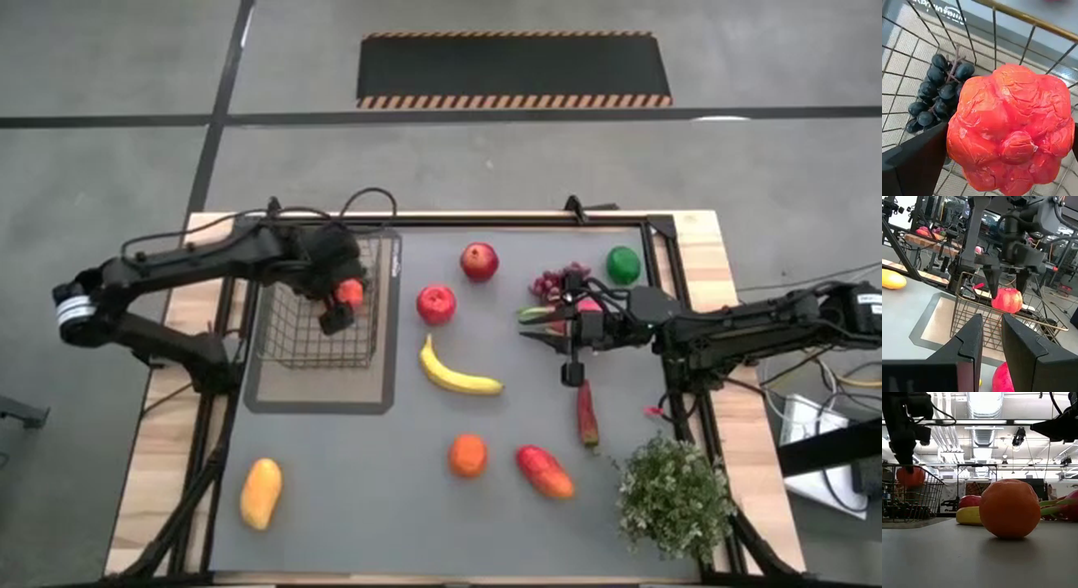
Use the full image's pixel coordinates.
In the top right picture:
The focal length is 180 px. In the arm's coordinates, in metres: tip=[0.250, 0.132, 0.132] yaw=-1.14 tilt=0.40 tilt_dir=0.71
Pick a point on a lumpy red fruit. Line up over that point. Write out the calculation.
Lumpy red fruit: at (1012, 128)
Spot straight below the gripper: (1010, 130)
Error right in the picture ≈ 0.001 m
Error up in the picture ≈ 0.005 m
Picture right, in the arm's axes = (cos(yaw), sin(yaw)) = (cos(-1.14), sin(-1.14)) = (0.418, -0.909)
Picture up, in the arm's axes = (-sin(yaw), cos(yaw)) = (0.909, 0.418)
Move = error right × picture right + error up × picture up = 0.001 × (0.418, -0.909) + 0.005 × (0.909, 0.418) = (0.005, 0.001) m
Target = tip + move = (0.250, 0.132) + (0.005, 0.001) = (0.255, 0.133) m
Length of the move = √(0.005² + 0.001²) = 0.005 m
Lined up before moving (within 0.02 m)? 0.005 < 0.02, so yes
